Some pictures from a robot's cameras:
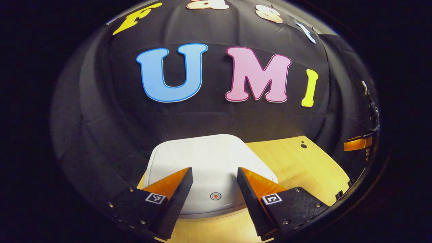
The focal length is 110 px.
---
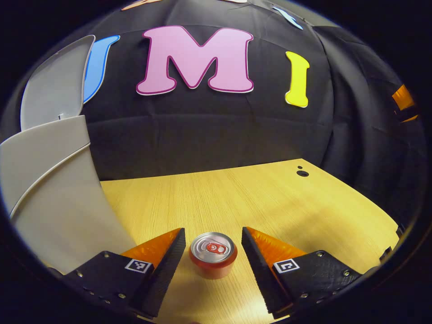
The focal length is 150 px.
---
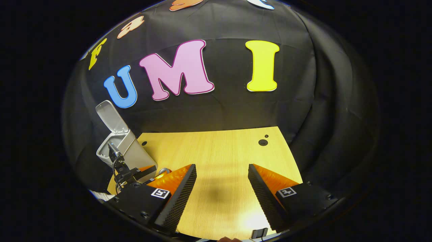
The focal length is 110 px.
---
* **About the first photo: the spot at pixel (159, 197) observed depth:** 6.3 cm.
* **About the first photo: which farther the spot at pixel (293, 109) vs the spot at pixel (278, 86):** The spot at pixel (293, 109).
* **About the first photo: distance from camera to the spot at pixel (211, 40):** 36.8 cm.
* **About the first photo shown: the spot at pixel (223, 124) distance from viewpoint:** 59.5 cm.
